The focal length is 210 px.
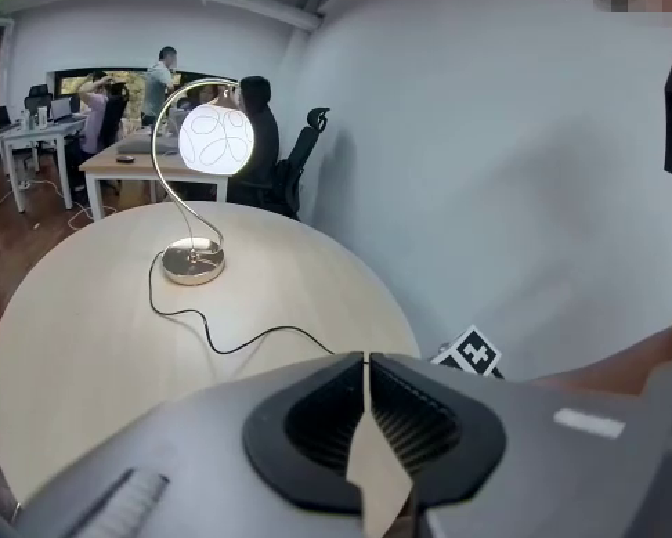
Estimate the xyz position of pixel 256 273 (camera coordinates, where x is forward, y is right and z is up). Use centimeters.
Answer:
(52.3, -20.2, -1.2)

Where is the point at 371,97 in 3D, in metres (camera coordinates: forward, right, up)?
(1.050, 0.193, 1.072)

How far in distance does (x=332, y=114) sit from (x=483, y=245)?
5.110 ft

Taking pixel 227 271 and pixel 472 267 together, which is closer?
pixel 227 271

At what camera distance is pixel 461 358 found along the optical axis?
0.236 meters

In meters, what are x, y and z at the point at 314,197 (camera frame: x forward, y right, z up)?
(1.753, -0.194, 0.622)

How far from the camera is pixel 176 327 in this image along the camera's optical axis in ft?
1.141

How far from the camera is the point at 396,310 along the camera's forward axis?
0.573m

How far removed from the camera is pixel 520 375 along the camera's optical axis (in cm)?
49.9

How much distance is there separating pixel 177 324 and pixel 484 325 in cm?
87.1

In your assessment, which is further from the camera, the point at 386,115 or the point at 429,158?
the point at 386,115

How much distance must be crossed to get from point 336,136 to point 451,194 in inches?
43.36

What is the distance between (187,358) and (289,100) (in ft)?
10.778

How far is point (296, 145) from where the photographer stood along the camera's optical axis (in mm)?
1466

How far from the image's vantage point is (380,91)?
97.9 centimetres

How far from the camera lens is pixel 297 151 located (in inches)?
54.70

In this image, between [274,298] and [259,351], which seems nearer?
[259,351]

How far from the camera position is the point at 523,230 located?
0.492 m

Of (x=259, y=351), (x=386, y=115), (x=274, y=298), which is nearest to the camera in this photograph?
(x=259, y=351)

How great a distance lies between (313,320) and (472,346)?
12.78 inches

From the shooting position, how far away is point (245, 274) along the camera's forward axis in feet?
1.665

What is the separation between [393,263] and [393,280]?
3.32 inches

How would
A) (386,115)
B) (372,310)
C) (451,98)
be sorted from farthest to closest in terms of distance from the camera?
1. (386,115)
2. (451,98)
3. (372,310)
